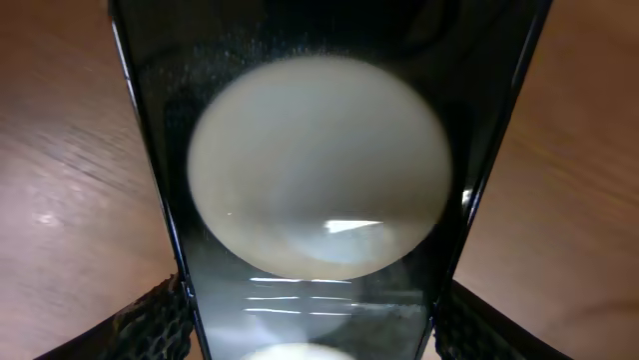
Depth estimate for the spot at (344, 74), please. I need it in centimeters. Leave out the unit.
6.6

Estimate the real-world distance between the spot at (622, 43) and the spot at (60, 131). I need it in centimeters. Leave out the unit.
40.0

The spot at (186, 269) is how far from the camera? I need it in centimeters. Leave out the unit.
8.7

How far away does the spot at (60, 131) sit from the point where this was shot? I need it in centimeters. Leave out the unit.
24.6

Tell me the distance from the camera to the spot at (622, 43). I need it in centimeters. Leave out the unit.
20.9

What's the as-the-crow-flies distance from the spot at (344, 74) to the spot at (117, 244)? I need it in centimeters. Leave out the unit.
28.9

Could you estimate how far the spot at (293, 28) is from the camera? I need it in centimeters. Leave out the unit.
6.3

